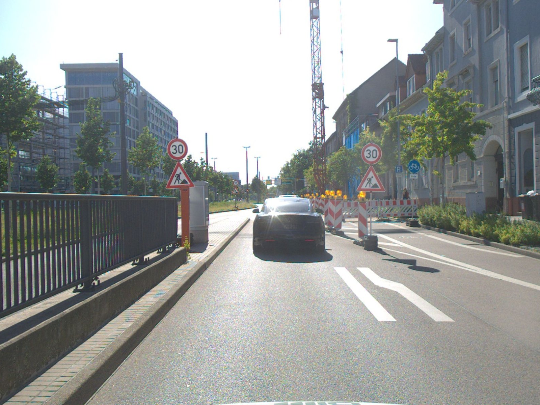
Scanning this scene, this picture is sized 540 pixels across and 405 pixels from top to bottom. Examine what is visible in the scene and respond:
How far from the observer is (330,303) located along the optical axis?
7.90 m

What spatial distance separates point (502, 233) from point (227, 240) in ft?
27.7

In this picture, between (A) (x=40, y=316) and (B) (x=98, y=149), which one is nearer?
(A) (x=40, y=316)

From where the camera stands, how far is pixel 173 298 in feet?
25.1

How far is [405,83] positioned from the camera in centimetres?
5062

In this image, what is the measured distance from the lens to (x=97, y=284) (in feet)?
20.4

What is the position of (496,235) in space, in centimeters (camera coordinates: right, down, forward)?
(716, 98, 1696)

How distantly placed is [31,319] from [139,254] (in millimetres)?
3658

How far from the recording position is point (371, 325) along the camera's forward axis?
21.3 ft

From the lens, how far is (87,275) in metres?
6.04

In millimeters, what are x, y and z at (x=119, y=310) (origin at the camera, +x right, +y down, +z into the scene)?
(-1748, 1197, 6416)

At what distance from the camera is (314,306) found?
761 centimetres

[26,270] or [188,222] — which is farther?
[188,222]

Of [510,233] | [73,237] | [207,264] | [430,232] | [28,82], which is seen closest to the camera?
[73,237]

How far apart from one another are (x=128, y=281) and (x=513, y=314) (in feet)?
16.6

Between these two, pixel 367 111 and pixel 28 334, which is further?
pixel 367 111

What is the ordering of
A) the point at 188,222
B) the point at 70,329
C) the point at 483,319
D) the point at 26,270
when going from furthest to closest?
the point at 188,222, the point at 483,319, the point at 70,329, the point at 26,270

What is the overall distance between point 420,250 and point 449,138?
10.1 meters

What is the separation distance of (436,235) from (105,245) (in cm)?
1561

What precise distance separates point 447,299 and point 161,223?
16.7ft

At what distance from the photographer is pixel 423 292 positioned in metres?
8.83

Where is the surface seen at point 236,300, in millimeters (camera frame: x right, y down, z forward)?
(-502, 1391, 8177)

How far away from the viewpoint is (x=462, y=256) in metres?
13.6
